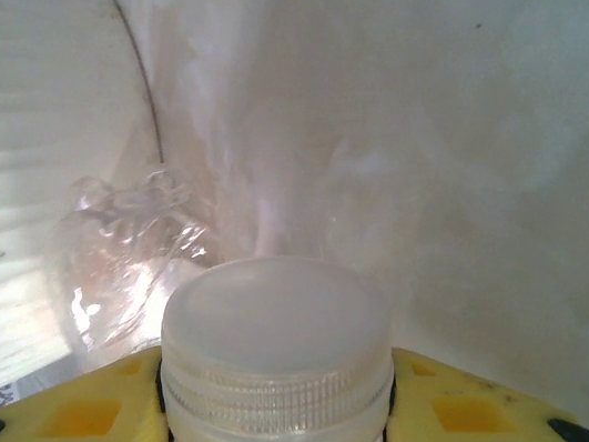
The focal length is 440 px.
Question: Between the point at (557, 357) and the bin wall at (9, 159), what's the distance?
(A) 8.2 centimetres (B) 16.7 centimetres
Answer: (B)

Question: What is the direct line distance between the white-capped bottle at (275, 353) and the point at (323, 385) in centimetres?
Answer: 0.9 centimetres.

Question: Who's closer to the camera, the white-capped bottle at (275, 353) or the point at (327, 103)?
(A) the white-capped bottle at (275, 353) (B) the point at (327, 103)
Answer: (A)

Question: Under 3.6 centimetres from the camera, the point at (523, 107)?
(A) Yes (B) No
Answer: (B)

Question: Can you tell how far the bin wall at (9, 159) is from the camera?
(A) 7.5 centimetres (B) 14.5 centimetres (C) 3.9 centimetres (D) 2.0 centimetres
Answer: (B)

